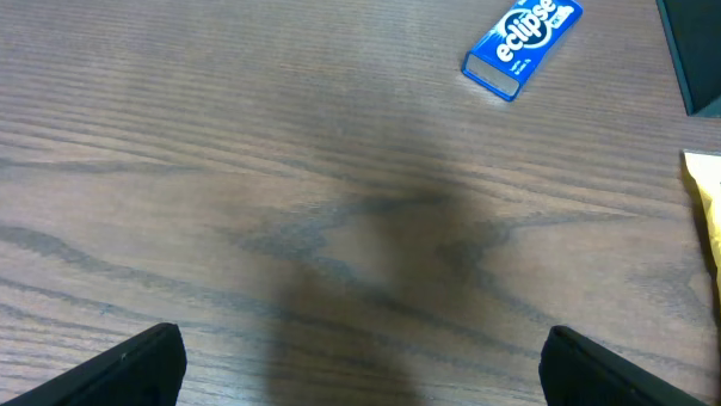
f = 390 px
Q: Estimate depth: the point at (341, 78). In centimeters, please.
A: 24.9 centimeters
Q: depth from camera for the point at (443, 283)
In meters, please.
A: 0.200 meters
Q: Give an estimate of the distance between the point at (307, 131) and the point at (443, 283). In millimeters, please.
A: 118 millimeters
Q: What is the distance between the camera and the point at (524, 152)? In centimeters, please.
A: 22.9 centimeters
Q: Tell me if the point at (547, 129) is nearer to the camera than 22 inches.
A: yes
